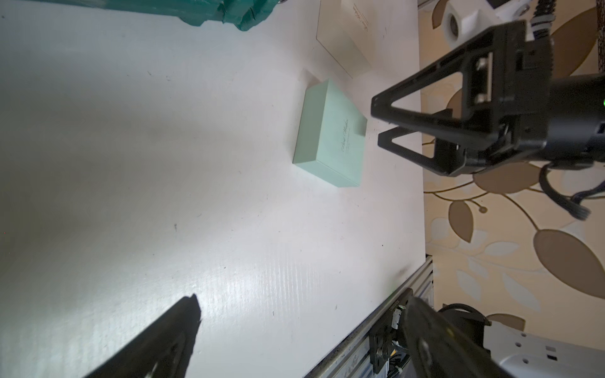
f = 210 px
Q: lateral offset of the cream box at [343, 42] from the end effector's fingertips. 55 millimeters to the right.
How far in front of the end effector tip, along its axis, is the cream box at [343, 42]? 263 millimeters.
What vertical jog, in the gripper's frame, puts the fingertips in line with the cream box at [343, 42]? 122 millimeters up.
